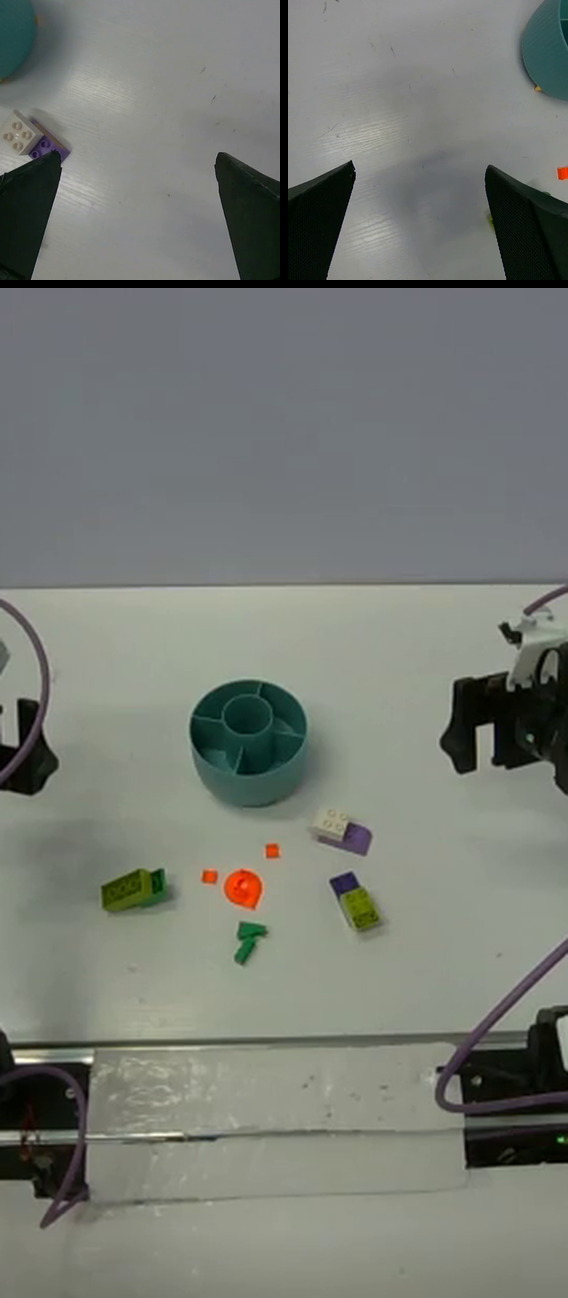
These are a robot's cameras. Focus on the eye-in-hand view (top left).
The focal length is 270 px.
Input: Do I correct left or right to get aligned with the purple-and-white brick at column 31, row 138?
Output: left
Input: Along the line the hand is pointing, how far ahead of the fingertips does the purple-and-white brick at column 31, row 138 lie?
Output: 3.9 inches
